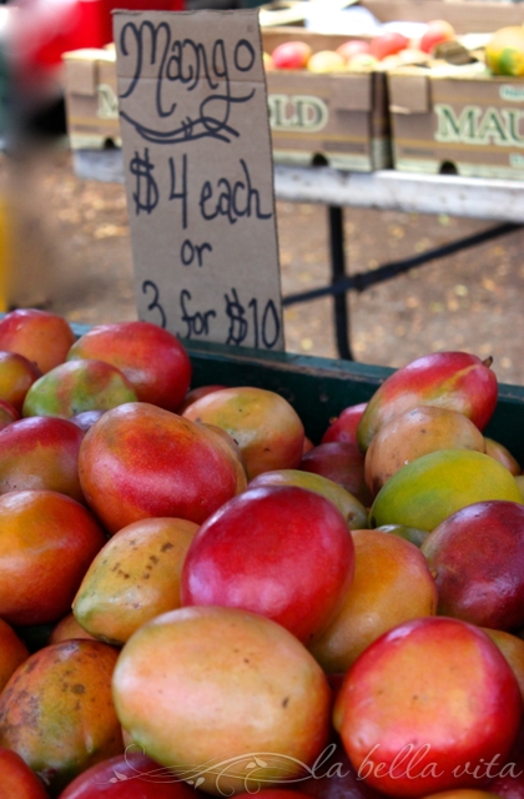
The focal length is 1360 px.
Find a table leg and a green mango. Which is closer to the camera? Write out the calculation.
Table leg: pixel (336, 277), depth ≈ 189.5 cm
Green mango: pixel (318, 487), depth ≈ 89.8 cm
Depths: 89.8 < 189.5
Answer: green mango
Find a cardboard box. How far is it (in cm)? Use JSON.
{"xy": [293, 109], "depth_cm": 170.1}
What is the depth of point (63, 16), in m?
2.057
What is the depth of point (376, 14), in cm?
207.6
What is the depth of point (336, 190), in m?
1.697
